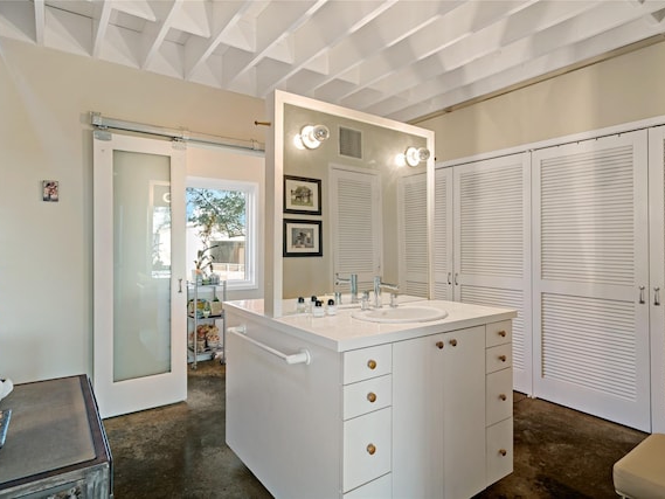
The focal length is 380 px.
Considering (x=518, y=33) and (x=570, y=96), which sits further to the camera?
(x=570, y=96)

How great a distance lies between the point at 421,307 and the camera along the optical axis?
225 cm

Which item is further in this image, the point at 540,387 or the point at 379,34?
the point at 540,387

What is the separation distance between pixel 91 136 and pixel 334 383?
2671 mm

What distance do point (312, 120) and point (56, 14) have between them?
213 cm

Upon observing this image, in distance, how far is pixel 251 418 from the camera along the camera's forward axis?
209 cm

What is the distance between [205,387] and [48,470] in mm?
2715

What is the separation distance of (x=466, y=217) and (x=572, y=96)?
1.29 m

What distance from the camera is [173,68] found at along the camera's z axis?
318 cm

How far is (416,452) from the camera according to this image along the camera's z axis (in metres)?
1.67

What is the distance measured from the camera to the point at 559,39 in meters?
2.58

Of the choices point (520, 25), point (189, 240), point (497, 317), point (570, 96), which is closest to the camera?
point (497, 317)

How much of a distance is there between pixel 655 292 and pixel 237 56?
11.6 feet

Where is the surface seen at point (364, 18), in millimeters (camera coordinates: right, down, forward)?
(189, -1374, 2266)

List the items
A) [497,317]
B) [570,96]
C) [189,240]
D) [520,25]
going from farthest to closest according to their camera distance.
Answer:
1. [189,240]
2. [570,96]
3. [520,25]
4. [497,317]

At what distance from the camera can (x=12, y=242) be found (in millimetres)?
2636

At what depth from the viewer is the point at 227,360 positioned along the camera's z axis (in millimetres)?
2377

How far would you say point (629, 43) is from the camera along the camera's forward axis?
8.31 feet

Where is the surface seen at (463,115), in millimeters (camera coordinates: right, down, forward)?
(1290, -1322, 3729)

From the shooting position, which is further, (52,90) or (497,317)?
(52,90)

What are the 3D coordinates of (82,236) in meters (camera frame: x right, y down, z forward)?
(-1.85, -0.09, 2.88)

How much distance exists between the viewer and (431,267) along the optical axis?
8.76 feet

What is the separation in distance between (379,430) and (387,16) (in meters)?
2.50
